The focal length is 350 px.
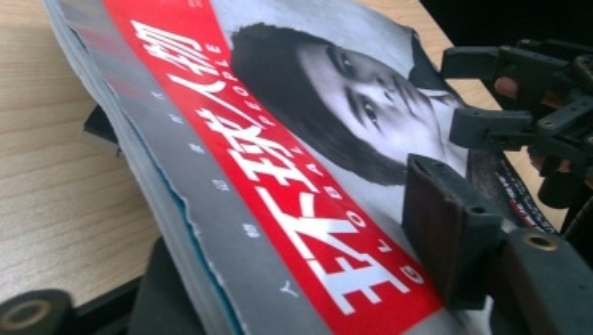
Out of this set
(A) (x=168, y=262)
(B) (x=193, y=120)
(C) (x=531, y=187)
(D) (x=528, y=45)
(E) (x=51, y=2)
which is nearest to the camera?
(A) (x=168, y=262)

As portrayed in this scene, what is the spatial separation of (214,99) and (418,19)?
1.412 feet

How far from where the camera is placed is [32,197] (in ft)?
0.457

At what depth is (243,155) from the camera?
0.106 metres

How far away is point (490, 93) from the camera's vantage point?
481 mm

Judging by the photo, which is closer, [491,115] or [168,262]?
[168,262]

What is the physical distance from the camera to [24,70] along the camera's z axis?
0.161m

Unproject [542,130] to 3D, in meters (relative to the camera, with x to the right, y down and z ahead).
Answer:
(0.130, -0.020, 0.178)

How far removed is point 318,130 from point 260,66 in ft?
0.128

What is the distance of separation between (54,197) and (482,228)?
0.156 meters

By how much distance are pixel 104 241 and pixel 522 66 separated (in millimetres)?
281

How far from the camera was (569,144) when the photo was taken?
0.175 meters

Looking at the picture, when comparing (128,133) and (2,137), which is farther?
(2,137)

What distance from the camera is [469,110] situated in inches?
7.68

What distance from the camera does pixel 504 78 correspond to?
0.840 feet

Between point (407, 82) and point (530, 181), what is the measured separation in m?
0.290

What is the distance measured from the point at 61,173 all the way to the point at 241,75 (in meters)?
0.088

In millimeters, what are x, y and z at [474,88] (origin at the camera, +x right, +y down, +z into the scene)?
(240, -107, 459)

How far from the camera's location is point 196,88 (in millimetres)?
124

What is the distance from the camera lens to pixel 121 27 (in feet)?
0.410

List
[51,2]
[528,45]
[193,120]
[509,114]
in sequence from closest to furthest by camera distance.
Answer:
[193,120] → [51,2] → [509,114] → [528,45]

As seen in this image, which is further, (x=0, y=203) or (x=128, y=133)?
(x=0, y=203)

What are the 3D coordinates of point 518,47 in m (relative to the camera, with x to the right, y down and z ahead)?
(0.173, -0.094, 0.264)
